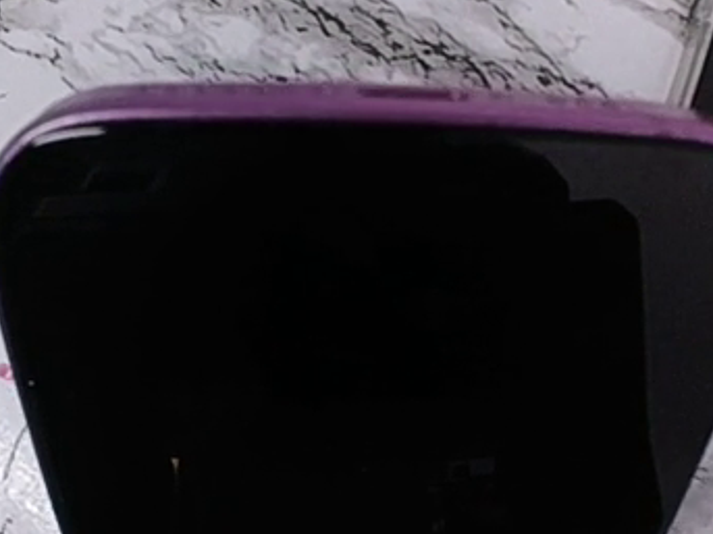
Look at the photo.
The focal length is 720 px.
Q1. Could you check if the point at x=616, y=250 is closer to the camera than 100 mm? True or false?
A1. True.

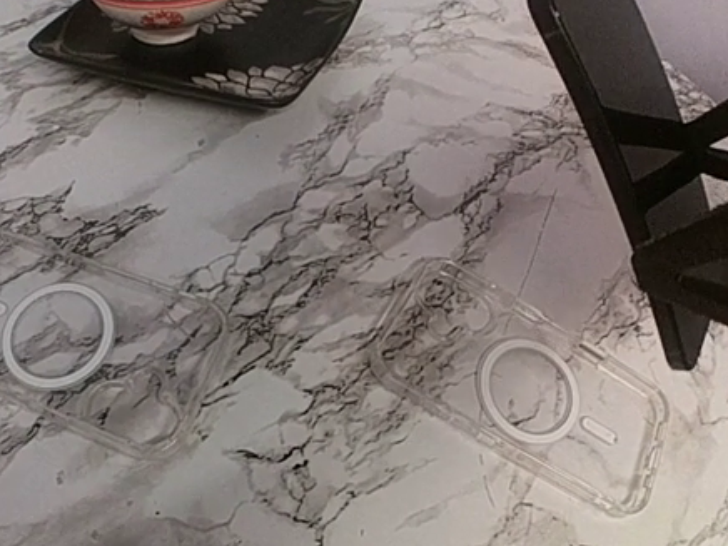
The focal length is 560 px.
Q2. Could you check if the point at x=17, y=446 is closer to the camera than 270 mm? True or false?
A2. True.

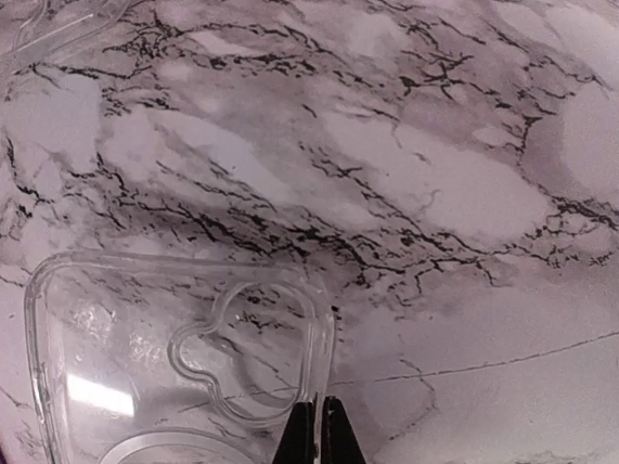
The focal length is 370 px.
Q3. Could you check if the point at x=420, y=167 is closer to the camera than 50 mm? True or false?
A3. False.

